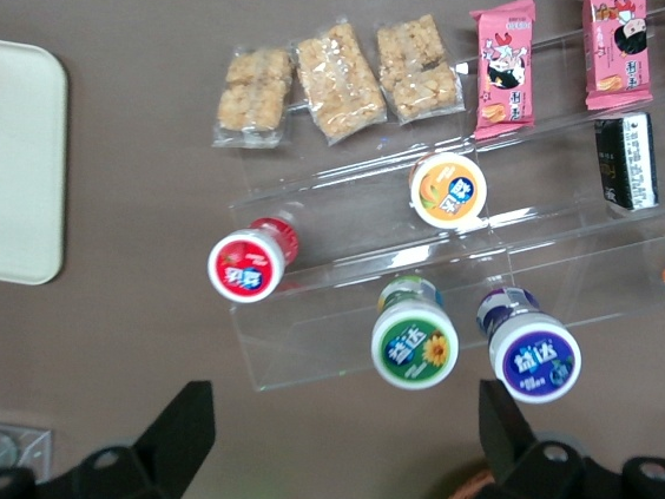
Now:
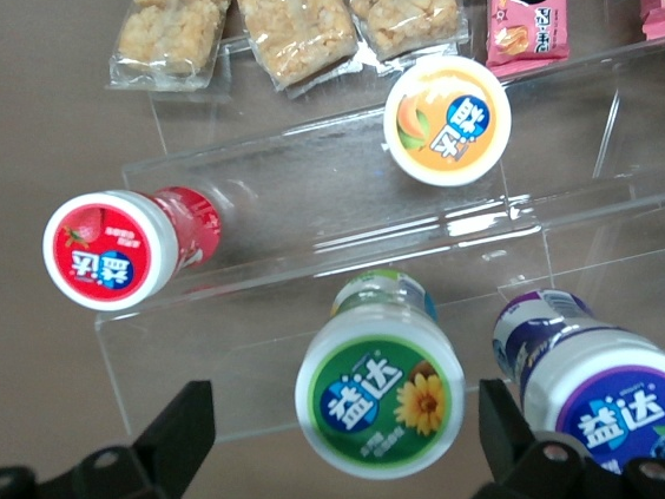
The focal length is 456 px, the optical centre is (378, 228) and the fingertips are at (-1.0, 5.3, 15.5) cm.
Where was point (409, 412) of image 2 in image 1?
[429, 354]
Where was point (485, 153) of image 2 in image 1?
[471, 209]
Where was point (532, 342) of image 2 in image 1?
[495, 319]
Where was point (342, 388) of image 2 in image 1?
[396, 343]
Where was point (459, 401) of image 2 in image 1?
[454, 349]
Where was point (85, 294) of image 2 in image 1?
[233, 293]
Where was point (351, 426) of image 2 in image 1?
[400, 362]
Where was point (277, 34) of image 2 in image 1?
[329, 104]
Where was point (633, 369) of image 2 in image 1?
[542, 333]
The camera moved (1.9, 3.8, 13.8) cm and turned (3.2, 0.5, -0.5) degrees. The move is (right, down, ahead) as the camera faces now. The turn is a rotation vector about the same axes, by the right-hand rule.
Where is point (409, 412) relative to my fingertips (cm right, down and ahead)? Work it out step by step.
Same point in image 1: (429, 354)
Lens distortion: small
Without the rotation = (429, 354) rotated by (-3.2, -0.5, 0.5) degrees = (425, 382)
Disparity in y = 382 - 412 = -30 px
Pixels from centre = 382 - 228 = 154 px
Depth = (focal length · move down - pixels from centre · move ahead) / disparity = (456 · 3.8 - 154 · 13.8) / (-30) = (1732.8 - 2125.2) / (-30) = -392.4 / (-30) = 13.1 cm
Right of the camera = (x - centre x) · depth / focal length = (409 - 378) · 13.1 / 456 = 0.9 cm
Down from the camera = (y - centre y) · depth / focal length = (412 - 228) · 13.1 / 456 = 5.3 cm
From the fingertips = (right, down, depth) - fingertips = (0.9, 5.3, 13.1) - (-1.0, 5.3, 15.5) = (1.9, 0.0, -2.4) cm
Between the fingers? yes
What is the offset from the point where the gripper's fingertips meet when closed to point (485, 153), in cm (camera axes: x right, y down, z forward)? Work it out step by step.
Same point in image 1: (471, 209)
Lens distortion: small
Without the rotation = (471, 209) rotated by (-3.2, -0.5, 0.5) degrees = (467, 235)
Disparity in y = 235 - 153 = 82 px
Pixels from centre = 235 - 228 = 7 px
Depth = (focal length · move down - pixels from centre · move ahead) / disparity = (456 · 3.8 - 7 · 13.8) / 82 = (1732.8 - 96.6) / 82 = 1636.2 / 82 = 20.0 cm
Right of the camera = (x - centre x) · depth / focal length = (485 - 378) · 20.0 / 456 = 4.7 cm
Down from the camera = (y - centre y) · depth / focal length = (153 - 228) · 20.0 / 456 = -3.3 cm
From the fingertips = (right, down, depth) - fingertips = (4.7, -3.3, 20.0) - (-1.0, 5.3, 15.5) = (5.7, -8.6, 4.5) cm
Between the fingers? no
